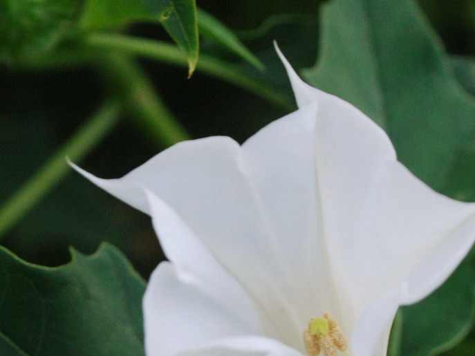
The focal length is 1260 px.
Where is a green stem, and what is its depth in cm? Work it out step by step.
Pixel: (182, 61)
Edge pixels: (89, 34), (290, 103)
Span in pixels = sqrt((290 - 89)^2 + (103 - 34)^2) = 213 px
True span: about 4.0 cm
Distance from the camera = focal length * true span / span in pixels = 1260 * 4.0 / 213 = 23.7 cm
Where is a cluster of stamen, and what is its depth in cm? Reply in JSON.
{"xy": [324, 338], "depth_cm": 18.5}
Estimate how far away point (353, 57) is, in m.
0.228
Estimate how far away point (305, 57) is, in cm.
23.8
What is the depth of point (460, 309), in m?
0.218
